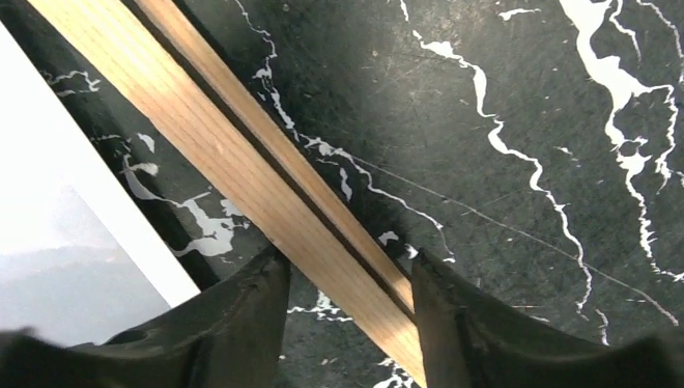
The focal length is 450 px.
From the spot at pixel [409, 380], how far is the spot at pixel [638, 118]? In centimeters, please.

approx. 13.5cm

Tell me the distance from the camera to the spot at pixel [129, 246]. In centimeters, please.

approx. 13.8cm

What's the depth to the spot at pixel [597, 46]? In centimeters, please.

approx. 13.0cm

